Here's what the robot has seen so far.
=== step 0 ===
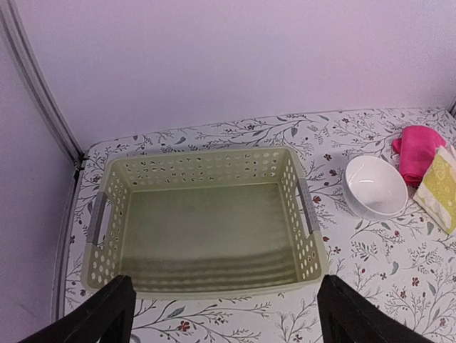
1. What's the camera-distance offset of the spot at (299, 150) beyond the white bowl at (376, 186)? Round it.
roughly 9 cm
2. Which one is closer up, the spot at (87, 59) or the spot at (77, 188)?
the spot at (87, 59)
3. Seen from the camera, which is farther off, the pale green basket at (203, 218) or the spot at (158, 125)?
the spot at (158, 125)
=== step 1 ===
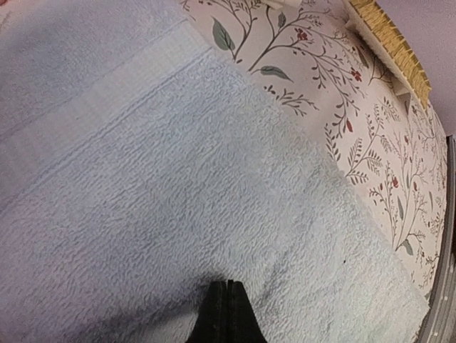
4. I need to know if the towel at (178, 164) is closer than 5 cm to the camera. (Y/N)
N
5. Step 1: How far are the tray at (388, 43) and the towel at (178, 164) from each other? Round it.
roughly 38 cm
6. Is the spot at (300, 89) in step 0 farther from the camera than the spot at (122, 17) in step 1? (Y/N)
Y
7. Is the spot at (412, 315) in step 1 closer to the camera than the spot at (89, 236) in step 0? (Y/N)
Y
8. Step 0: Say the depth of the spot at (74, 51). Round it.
roughly 34 cm
